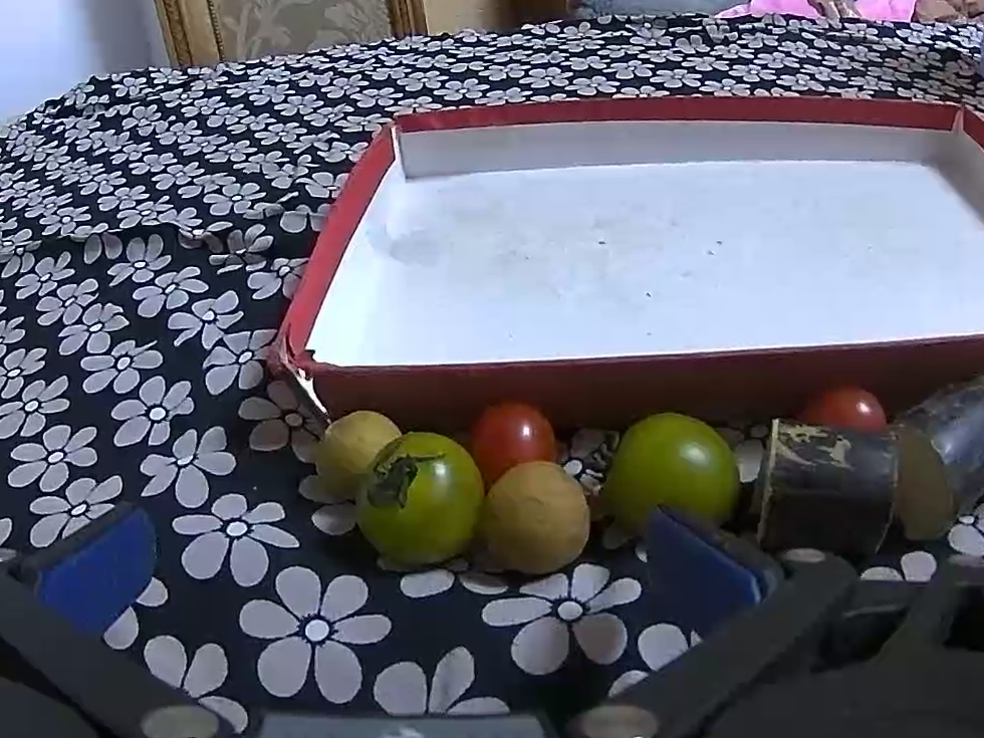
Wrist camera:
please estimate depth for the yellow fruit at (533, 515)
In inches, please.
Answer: I'd estimate 6.9 inches.
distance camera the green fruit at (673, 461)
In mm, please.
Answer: I'd say 173 millimetres.
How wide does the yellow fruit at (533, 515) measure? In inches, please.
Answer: Just about 1.1 inches.
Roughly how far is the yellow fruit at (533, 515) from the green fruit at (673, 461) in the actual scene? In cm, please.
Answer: About 3.7 centimetres, straight-line.
